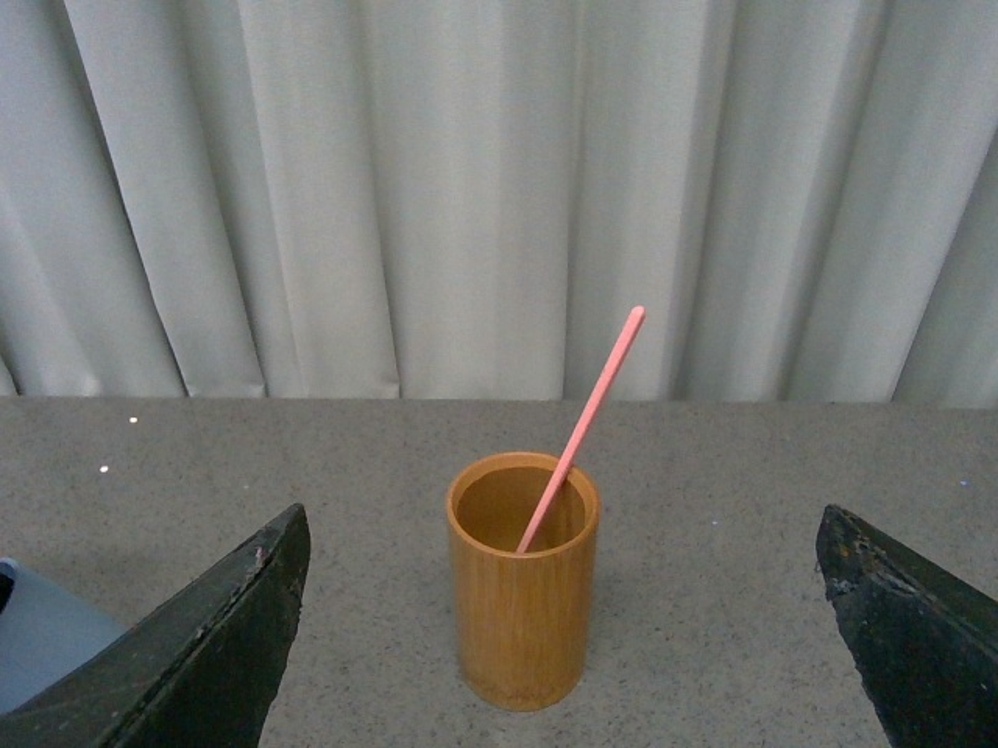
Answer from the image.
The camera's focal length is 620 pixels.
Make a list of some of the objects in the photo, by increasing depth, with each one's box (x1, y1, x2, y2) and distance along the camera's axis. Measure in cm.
1. orange-brown cup: [446, 452, 600, 711], 31.3 cm
2. pink straw: [516, 305, 646, 553], 32.0 cm
3. white curtain: [0, 0, 998, 407], 52.4 cm

